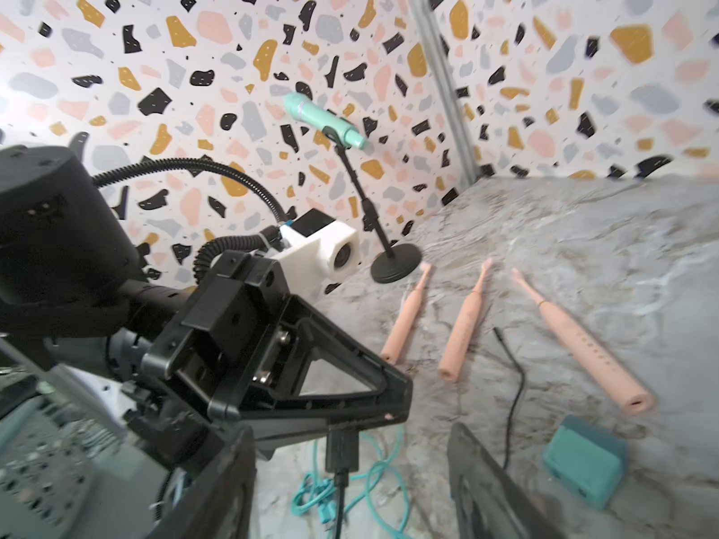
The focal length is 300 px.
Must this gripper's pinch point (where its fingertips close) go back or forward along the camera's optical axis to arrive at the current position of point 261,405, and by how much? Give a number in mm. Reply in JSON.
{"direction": "forward", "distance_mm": 35}

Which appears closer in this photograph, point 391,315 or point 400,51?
point 391,315

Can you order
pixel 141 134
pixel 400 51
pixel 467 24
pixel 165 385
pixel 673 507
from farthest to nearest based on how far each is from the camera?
pixel 400 51 > pixel 467 24 > pixel 141 134 > pixel 673 507 > pixel 165 385

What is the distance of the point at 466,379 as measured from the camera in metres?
0.36

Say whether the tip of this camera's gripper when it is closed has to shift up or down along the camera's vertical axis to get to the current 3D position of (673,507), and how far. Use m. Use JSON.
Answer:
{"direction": "down", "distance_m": 0.100}

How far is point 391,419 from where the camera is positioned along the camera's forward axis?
0.14m

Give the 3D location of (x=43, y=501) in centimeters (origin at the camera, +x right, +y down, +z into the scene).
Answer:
(-48.6, 33.4, 45.4)

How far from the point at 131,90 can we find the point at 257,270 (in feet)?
2.05

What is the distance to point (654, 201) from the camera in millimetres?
437

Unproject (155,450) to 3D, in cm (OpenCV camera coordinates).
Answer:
(-24.2, 20.1, 35.3)

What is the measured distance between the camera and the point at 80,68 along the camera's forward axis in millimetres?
511

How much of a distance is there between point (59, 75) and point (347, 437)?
0.73 m

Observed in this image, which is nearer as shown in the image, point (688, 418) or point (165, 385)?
point (165, 385)

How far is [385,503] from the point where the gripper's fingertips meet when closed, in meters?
0.26

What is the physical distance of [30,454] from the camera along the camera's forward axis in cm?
46.6

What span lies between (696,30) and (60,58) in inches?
36.82

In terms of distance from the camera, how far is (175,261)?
63.3 centimetres

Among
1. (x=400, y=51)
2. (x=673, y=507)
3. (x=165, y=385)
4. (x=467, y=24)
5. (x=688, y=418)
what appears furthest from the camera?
(x=400, y=51)

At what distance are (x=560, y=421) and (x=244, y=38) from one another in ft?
2.47

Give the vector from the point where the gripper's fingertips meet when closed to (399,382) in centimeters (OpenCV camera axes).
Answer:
(2.1, 0.0, 4.9)

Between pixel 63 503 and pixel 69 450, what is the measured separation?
0.08m

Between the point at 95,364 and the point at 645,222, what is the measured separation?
1.949ft

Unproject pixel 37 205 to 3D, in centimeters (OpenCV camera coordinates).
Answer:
(-13.0, -2.4, 11.8)

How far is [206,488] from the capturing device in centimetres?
6.8

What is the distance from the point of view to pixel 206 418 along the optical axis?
5.38 inches

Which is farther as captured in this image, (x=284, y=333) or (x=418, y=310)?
(x=418, y=310)

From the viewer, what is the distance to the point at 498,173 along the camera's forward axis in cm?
77.9
